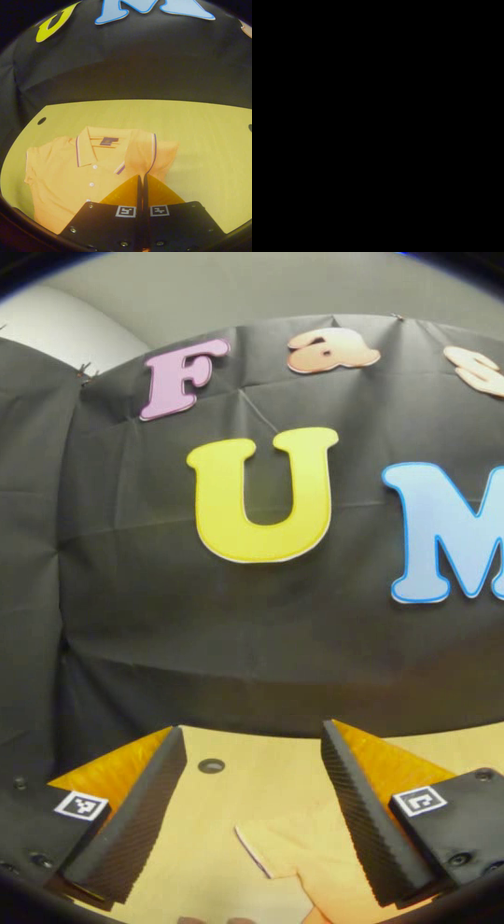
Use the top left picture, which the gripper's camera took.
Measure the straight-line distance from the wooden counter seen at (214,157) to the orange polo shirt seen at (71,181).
The distance separating the wooden counter seen at (214,157) and the orange polo shirt seen at (71,181) is roughly 32 cm.
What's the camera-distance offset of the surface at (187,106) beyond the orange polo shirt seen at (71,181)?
The surface at (187,106) is farther from the camera than the orange polo shirt seen at (71,181) by 16 cm.
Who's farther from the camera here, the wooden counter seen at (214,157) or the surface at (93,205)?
Ranking the wooden counter seen at (214,157) and the surface at (93,205) by depth, the farther comes out as the wooden counter seen at (214,157).
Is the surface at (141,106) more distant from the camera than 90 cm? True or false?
False
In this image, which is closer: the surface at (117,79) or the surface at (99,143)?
In this photo, of the surface at (117,79) and the surface at (99,143), the one closer to the camera is the surface at (99,143).
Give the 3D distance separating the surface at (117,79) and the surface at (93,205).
The surface at (117,79) and the surface at (93,205) sit about 40 cm from each other.
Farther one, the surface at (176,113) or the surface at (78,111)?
Between the surface at (176,113) and the surface at (78,111), the more distant from the lens is the surface at (78,111).
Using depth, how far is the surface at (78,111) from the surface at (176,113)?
The distance of the surface at (78,111) from the surface at (176,113) is about 37 cm.
